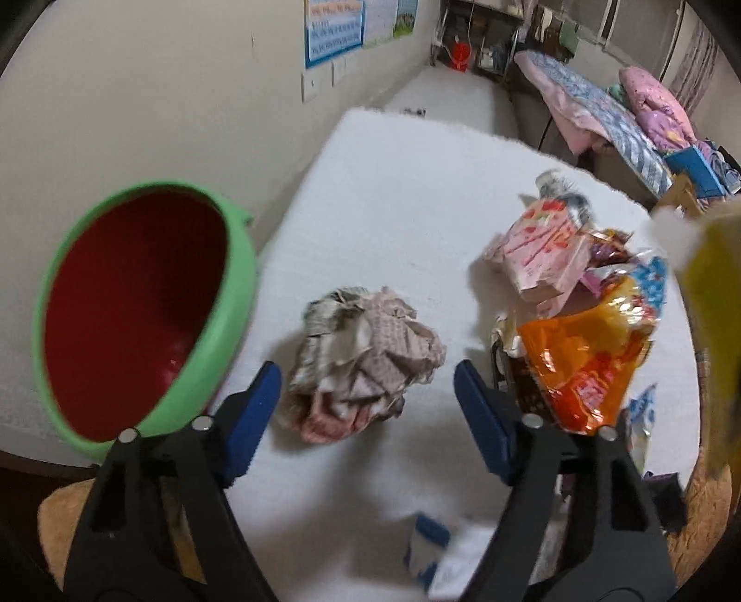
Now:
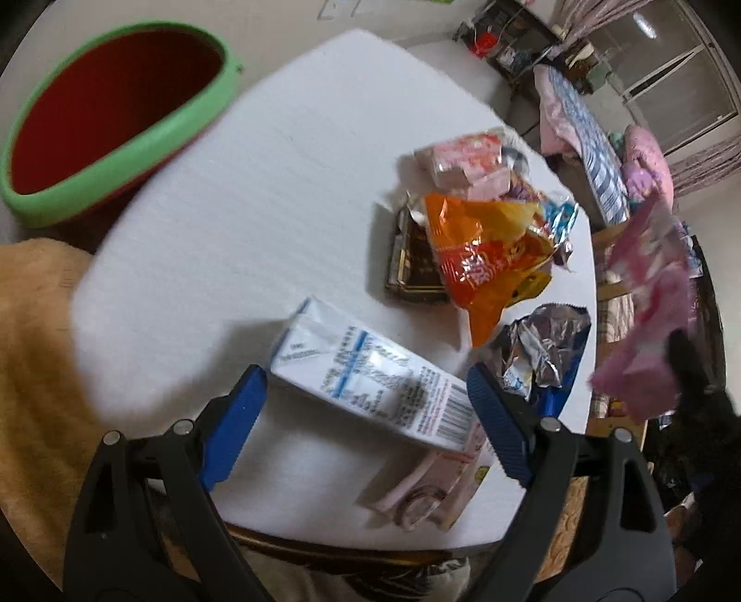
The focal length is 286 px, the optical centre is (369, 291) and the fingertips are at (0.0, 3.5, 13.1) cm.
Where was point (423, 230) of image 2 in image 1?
[524, 365]
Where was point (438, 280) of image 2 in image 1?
[551, 417]
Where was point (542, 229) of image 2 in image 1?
[642, 310]
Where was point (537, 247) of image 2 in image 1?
[641, 334]
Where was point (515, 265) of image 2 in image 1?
[624, 365]
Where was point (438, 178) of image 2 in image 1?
[523, 293]
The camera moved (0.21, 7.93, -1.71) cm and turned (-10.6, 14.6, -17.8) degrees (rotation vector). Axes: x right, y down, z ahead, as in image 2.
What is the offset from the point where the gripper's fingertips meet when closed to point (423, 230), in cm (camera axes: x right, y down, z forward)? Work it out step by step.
Same point in image 1: (524, 365)
Lens distortion: too large to triangulate
Estimated depth ≈ 19.0 cm
Right of the camera ≈ 3.7 cm
Down from the camera ≈ -4.2 cm
Offset = (right, down, depth) - fingertips = (3.7, -4.2, 19.0) - (0.0, 3.5, 13.1) = (3.7, -7.7, 5.9) cm
Would closing now pinch that exact spot? no
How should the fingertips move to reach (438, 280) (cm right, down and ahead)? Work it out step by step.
Same point in image 1: (551, 417)
Lens distortion: too large to triangulate
Estimated depth ≈ 18.6 cm
Right of the camera = (x - centre x) · depth / focal length = (438 - 369) · 18.6 / 286 = 4.5 cm
Down from the camera = (y - centre y) · depth / focal length = (280 - 291) · 18.6 / 286 = -0.7 cm
Offset = (right, down, depth) - fingertips = (4.5, -0.7, 18.6) - (0.0, 3.5, 13.1) = (4.5, -4.2, 5.5) cm
Would closing now pinch that exact spot? no
